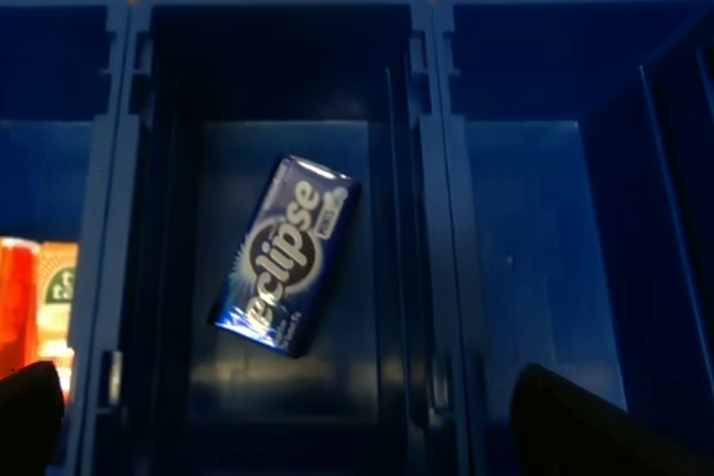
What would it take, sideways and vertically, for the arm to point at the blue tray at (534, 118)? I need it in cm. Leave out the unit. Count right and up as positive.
(11.3, 0.9)
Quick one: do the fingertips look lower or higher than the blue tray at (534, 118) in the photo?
lower
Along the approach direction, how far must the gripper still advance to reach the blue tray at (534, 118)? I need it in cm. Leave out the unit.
15.0
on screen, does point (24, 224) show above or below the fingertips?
above
